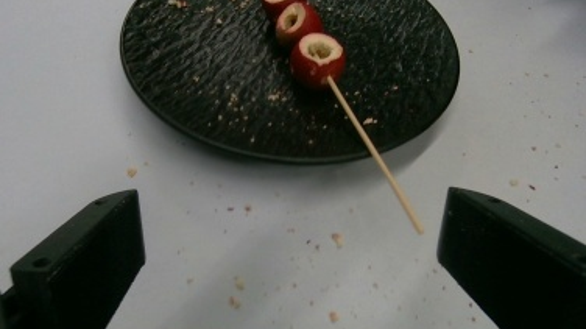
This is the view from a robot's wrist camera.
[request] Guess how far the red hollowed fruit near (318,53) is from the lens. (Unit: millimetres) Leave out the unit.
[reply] 196
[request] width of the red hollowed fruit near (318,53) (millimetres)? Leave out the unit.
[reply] 31
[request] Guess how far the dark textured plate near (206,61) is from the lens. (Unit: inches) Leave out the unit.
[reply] 8.2
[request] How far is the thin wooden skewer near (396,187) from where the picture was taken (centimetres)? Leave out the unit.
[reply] 17.3
